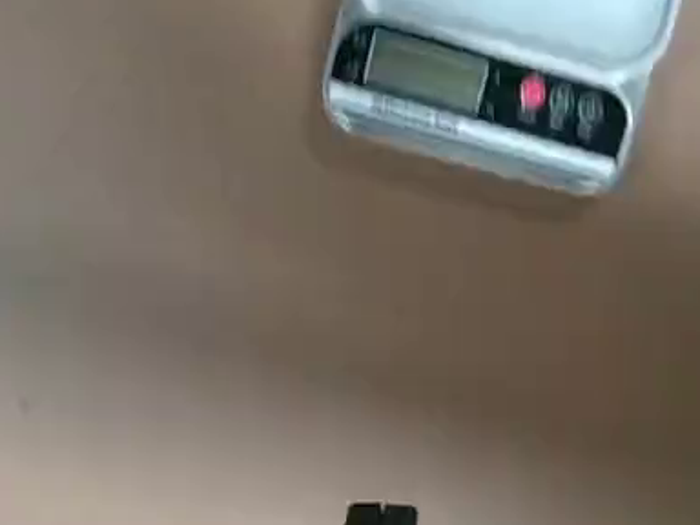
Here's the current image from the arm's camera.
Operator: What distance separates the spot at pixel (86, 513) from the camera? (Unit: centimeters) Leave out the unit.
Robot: 37.4
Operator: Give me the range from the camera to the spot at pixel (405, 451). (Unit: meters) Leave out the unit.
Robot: 0.369
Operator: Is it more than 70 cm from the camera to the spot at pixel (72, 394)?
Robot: no
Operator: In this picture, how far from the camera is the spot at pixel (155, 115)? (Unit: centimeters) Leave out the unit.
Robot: 35.1
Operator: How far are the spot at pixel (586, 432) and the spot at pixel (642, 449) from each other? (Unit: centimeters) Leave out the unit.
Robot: 3.4
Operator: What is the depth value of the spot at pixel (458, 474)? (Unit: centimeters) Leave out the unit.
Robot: 37.0
